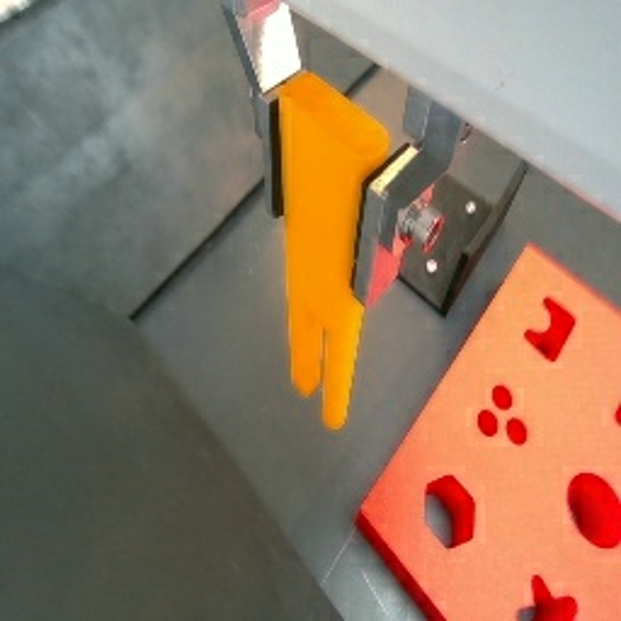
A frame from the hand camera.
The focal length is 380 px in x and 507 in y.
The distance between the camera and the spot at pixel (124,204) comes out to 36 cm.
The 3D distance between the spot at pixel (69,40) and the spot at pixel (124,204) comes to 12 cm.
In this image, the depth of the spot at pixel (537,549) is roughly 24 cm.
